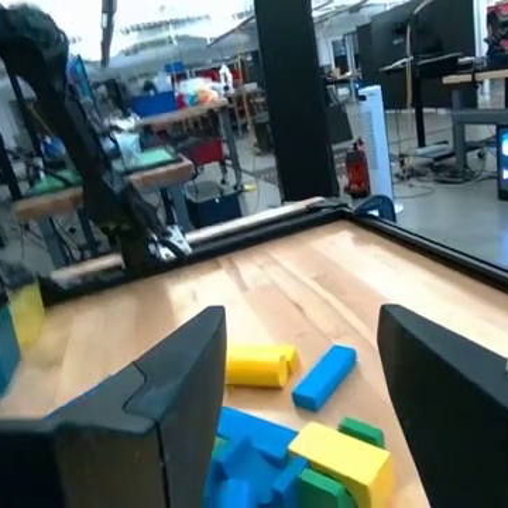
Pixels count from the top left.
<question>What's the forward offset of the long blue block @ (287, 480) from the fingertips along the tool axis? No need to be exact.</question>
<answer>0.12 metres along the approach axis.</answer>
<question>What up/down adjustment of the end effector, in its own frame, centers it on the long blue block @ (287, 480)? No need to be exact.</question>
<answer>Move 0.17 metres down.</answer>
